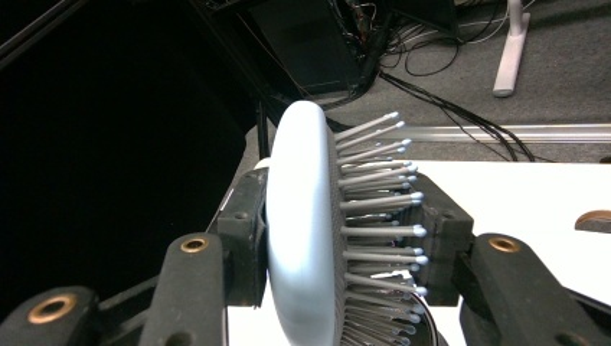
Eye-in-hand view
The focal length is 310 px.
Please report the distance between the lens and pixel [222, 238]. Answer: ~7.4 cm.
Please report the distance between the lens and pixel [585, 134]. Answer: ~98.7 cm.
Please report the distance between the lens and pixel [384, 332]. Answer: ~8.9 cm.
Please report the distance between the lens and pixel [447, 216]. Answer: ~7.6 cm.
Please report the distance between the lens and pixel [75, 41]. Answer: ~94.5 cm.
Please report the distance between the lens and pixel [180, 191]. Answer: ~131.9 cm.
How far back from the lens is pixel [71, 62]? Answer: ~94.2 cm.
